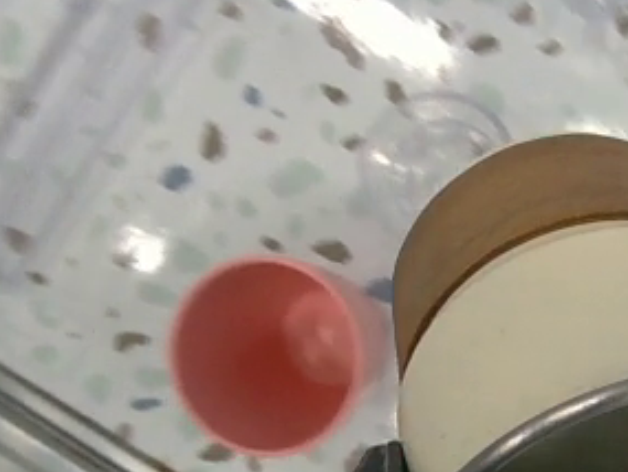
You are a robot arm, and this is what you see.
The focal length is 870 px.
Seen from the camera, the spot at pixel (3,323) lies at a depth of 49 cm.
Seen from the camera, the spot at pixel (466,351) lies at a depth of 12 cm.
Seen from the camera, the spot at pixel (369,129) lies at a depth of 44 cm.
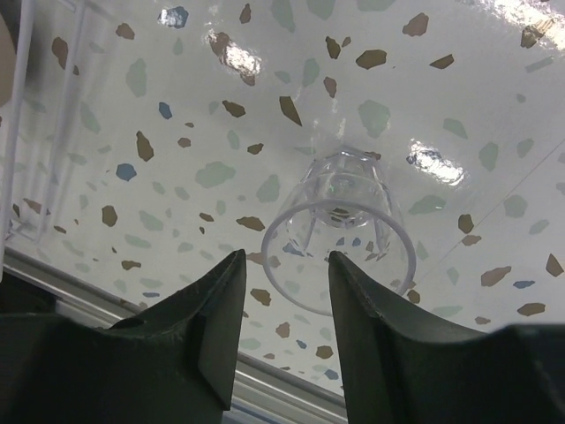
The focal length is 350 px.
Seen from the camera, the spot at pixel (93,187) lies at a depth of 24 cm.
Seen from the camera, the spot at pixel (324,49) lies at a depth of 17 cm.
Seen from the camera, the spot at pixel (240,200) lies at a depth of 22 cm.
